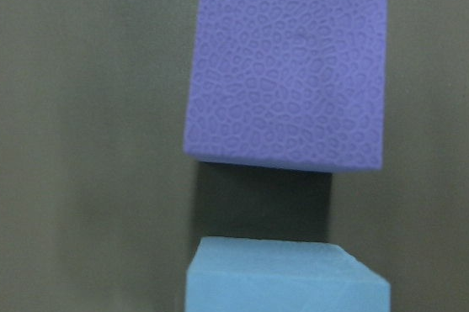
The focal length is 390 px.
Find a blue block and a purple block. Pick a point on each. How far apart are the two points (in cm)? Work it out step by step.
Blue block: pixel (285, 283), depth ≈ 11.3 cm
Purple block: pixel (289, 71), depth ≈ 12.0 cm
Difference in the image plane ≈ 6.3 cm
Depth difference = 12.0 - 11.3 = 0.7 cm
Total distance = √(difference in the image plane² + depth difference²) = √(6.3² + 0.7²) = 6.3 cm
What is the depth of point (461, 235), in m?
0.17
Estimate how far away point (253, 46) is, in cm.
12.2
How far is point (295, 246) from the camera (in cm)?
15.6
